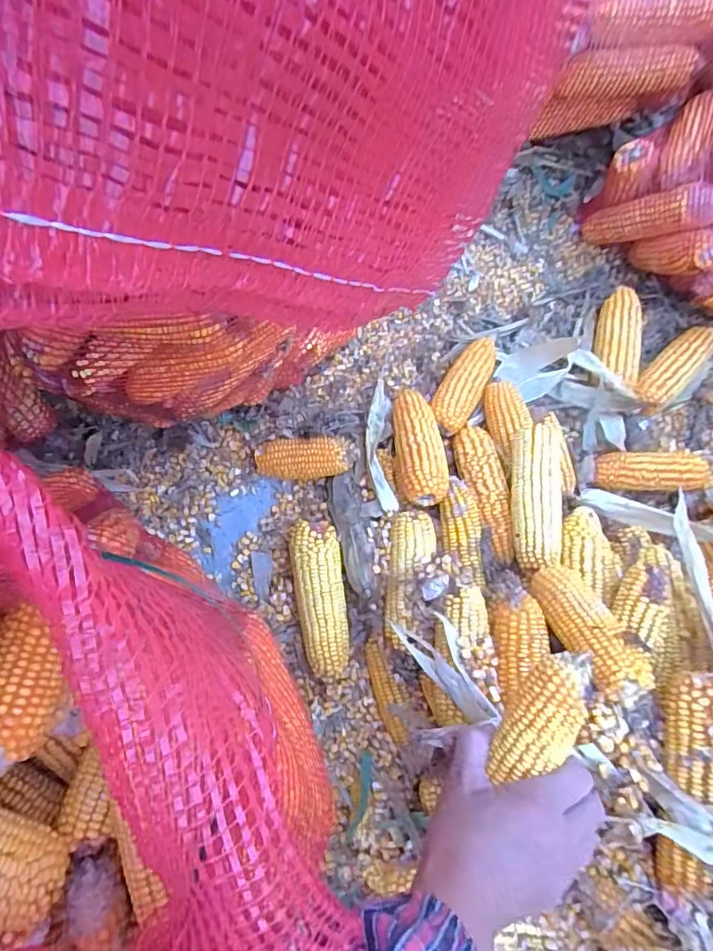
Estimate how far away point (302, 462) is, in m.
0.601
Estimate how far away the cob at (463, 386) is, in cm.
65.5
